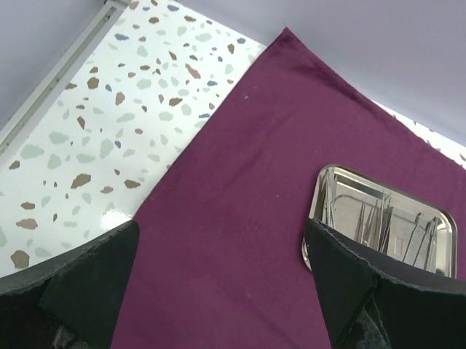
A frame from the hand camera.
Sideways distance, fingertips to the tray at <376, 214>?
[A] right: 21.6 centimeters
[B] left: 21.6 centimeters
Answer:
A
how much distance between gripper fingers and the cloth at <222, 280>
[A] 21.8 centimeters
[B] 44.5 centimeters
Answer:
A
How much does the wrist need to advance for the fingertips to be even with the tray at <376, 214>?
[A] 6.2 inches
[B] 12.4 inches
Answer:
A
